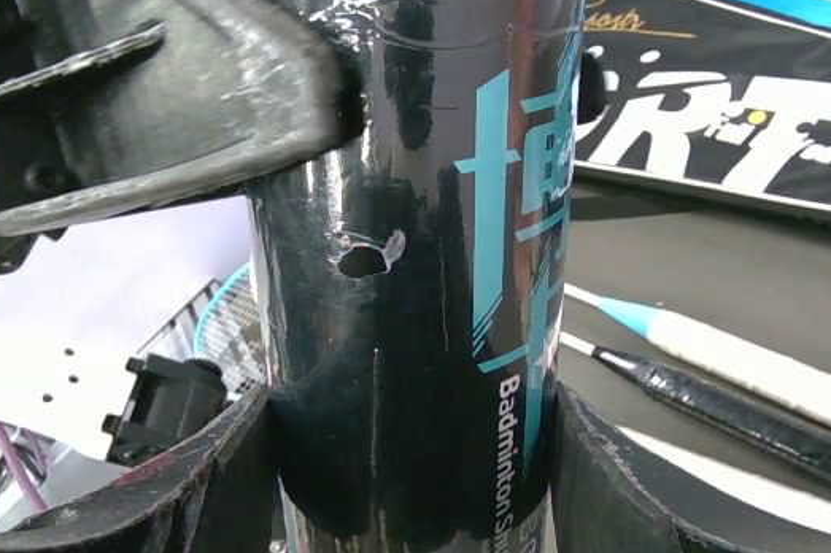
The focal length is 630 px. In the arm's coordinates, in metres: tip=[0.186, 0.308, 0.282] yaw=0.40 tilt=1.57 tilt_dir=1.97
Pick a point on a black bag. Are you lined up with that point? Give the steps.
Black bag: pixel (771, 94)
Where the gripper would land if lowered straight down: (421, 402)
Error right in the picture ≈ 0.164 m
Error up in the picture ≈ 0.332 m
Picture right, in the arm's axes = (cos(yaw), sin(yaw)) = (cos(0.40), sin(0.40)) = (0.921, 0.389)
Picture up, in the arm's axes = (-sin(yaw), cos(yaw)) = (-0.389, 0.921)
Move = error right × picture right + error up × picture up = 0.164 × (0.921, 0.389) + 0.332 × (-0.389, 0.921) = (0.022, 0.370) m
New position = tip + move = (0.186, 0.308) + (0.022, 0.370) = (0.208, 0.678) m
Distance to move = √(0.022² + 0.370²) = 0.371 m
Lined up (within 0.02 m)? 0.371 ≥ 0.02, so no
